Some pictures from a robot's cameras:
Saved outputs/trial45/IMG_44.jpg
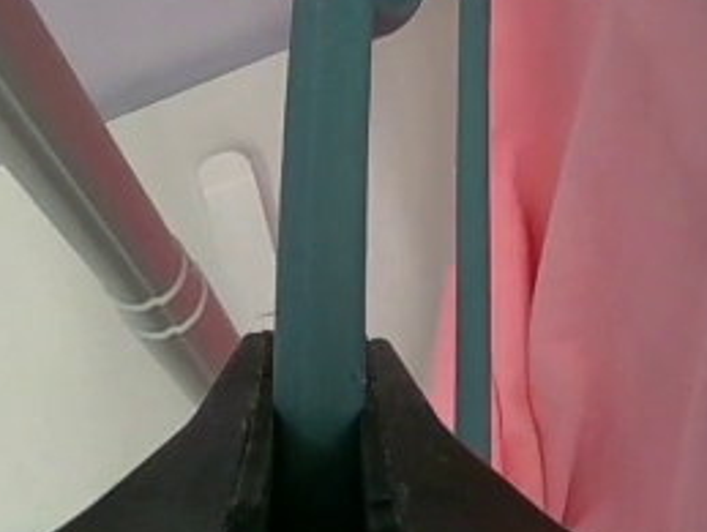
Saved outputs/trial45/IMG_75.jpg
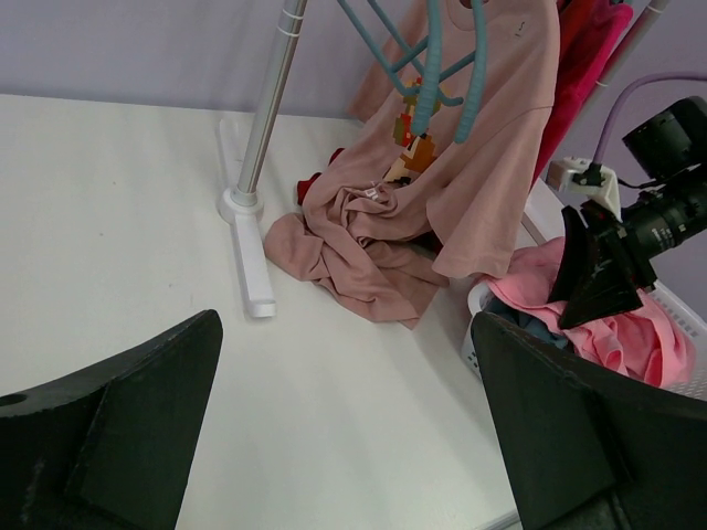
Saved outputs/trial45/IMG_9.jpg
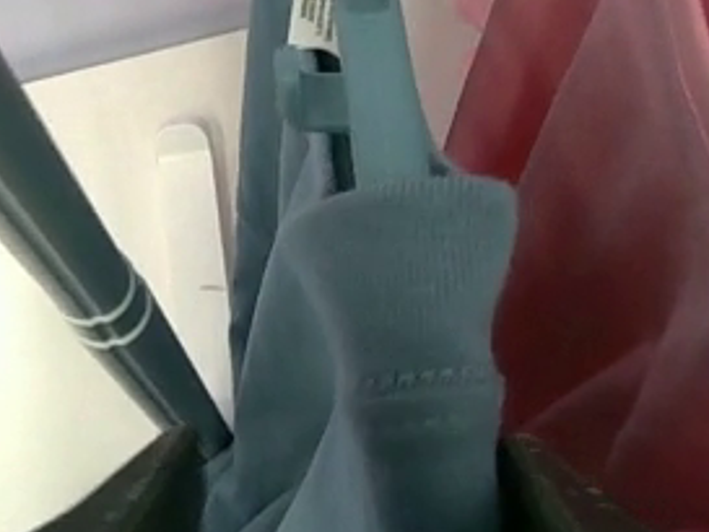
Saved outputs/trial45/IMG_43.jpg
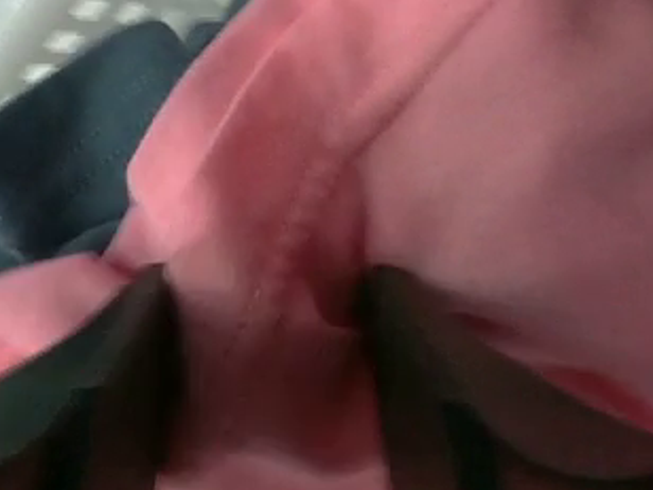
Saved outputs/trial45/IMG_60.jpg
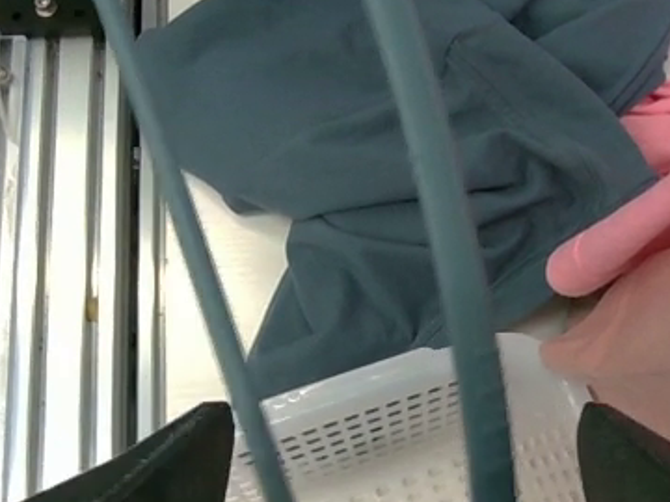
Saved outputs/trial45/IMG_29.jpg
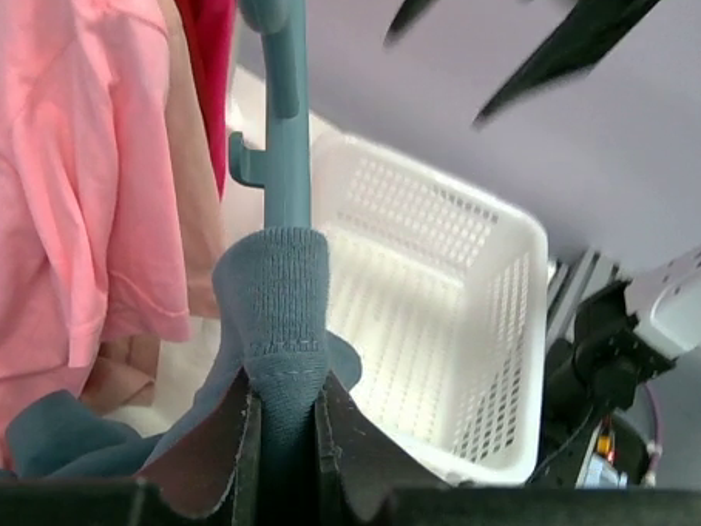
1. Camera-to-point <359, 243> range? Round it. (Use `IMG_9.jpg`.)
Approximately 13 cm
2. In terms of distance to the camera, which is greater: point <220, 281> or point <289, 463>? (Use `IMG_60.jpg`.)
Point <220, 281>
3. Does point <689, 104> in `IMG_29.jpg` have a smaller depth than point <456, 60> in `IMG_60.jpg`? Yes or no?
No
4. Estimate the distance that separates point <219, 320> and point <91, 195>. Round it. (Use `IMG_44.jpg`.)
Approximately 9 cm
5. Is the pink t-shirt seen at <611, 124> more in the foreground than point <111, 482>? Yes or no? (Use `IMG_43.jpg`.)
No
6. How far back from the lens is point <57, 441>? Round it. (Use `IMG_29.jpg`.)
Approximately 36 cm
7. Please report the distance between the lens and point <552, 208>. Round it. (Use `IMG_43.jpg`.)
Approximately 12 cm
